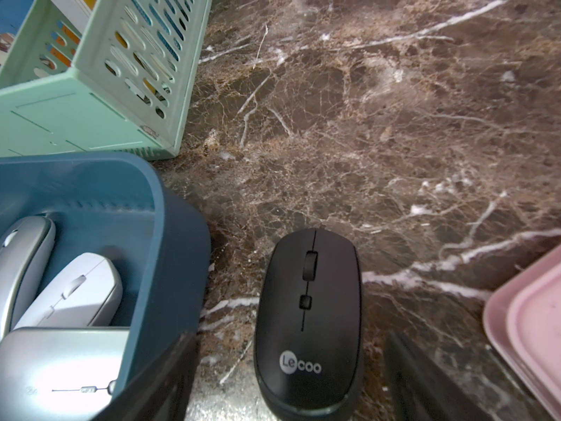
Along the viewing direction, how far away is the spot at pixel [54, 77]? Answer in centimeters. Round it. Maybe 15cm.
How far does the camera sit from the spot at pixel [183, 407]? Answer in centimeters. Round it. 8cm.
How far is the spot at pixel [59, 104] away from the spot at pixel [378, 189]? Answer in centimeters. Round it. Roughly 22cm in a straight line.
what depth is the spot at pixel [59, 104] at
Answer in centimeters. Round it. Roughly 17cm.
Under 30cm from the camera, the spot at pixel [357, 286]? yes
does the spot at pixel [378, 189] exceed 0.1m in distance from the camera yes
